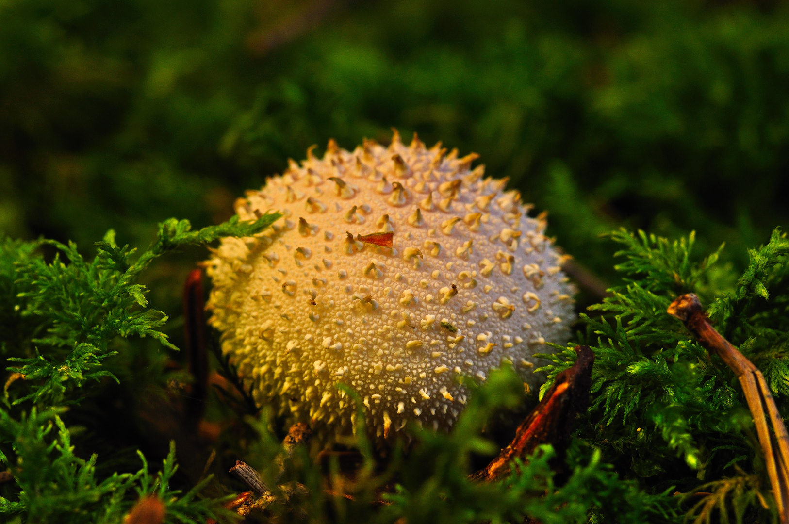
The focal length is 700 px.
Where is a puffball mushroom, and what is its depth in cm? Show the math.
Pixel: (386, 286)
Edge pixels: (210, 308), (560, 264)
Size in pixels = √((560 - 210)² + (308 - 264)²) = 353 px
Real size ≈ 3.6 cm
Depth = focal length × real size / size in pixels = 700 × 3.6 / 353 = 7.1 cm
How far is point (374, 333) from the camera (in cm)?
6.7
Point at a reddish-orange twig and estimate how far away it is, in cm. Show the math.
Pixel: (548, 417)
Edge pixels: (493, 480), (592, 353)
Size in pixels = √((592 - 493)² + (480 - 353)²) = 161 px
Real size ≈ 1.5 cm
Depth = focal length × real size / size in pixels = 700 × 1.5 / 161 = 6.5 cm
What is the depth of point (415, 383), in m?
0.067
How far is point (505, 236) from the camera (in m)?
0.076
